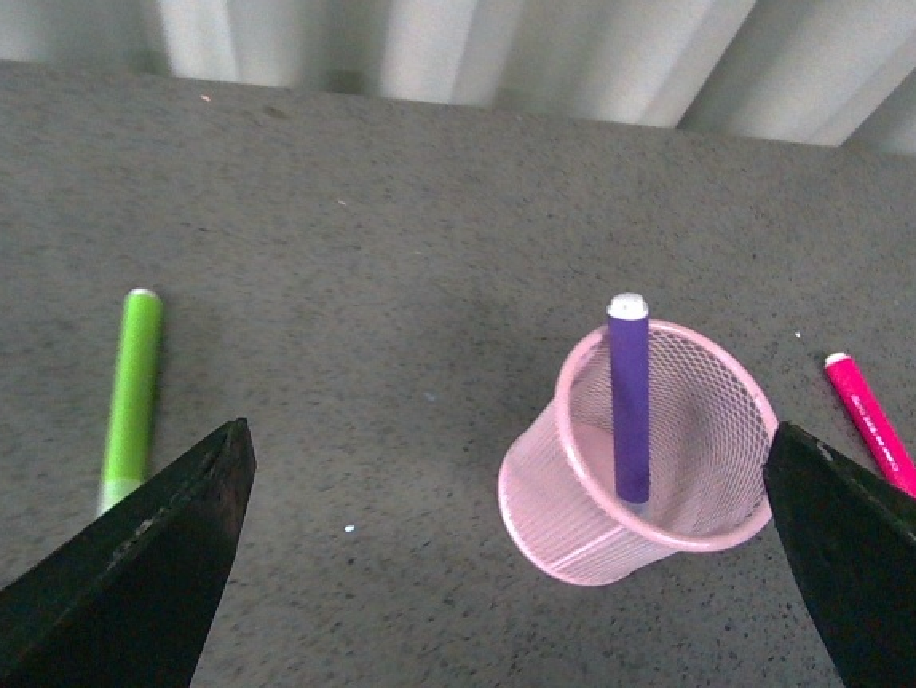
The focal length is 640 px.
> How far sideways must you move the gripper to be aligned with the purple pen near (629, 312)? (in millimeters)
right 58 millimeters
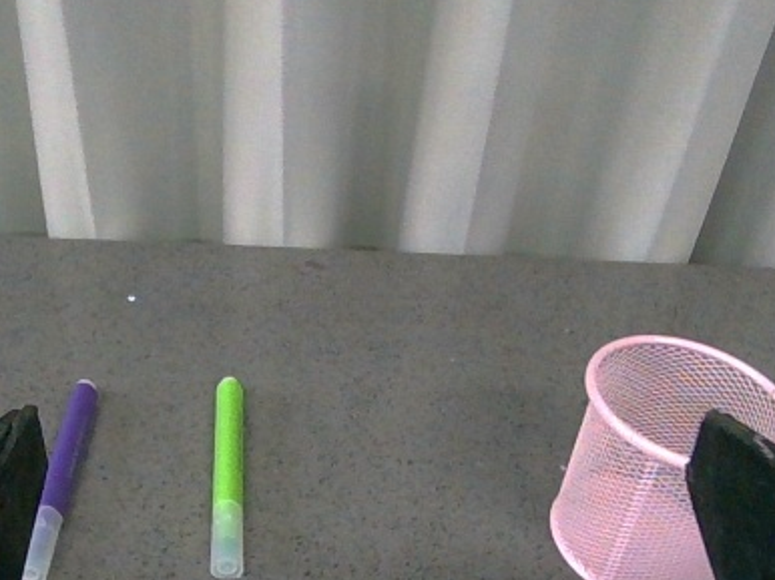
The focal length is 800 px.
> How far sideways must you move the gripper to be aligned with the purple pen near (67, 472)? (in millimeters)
left 127 millimeters
